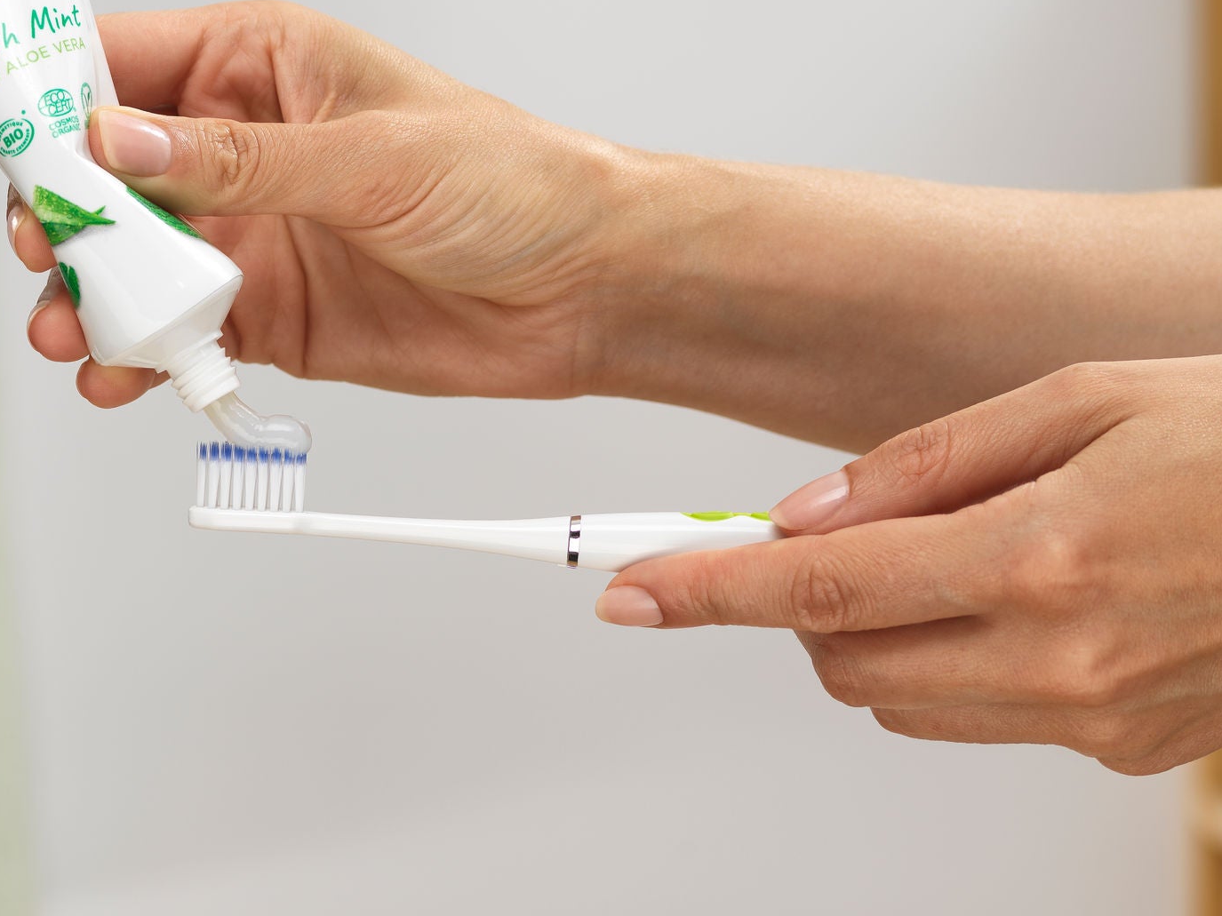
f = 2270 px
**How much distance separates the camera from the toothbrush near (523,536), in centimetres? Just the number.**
47.5

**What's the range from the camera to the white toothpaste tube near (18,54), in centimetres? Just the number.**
45.9

